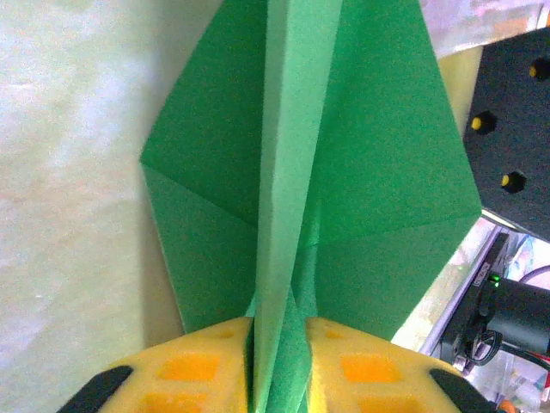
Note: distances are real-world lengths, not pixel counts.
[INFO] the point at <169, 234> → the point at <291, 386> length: 56 mm
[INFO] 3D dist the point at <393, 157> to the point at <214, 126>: 45 mm
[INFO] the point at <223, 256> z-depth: 81 mm
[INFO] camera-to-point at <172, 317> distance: 80 mm
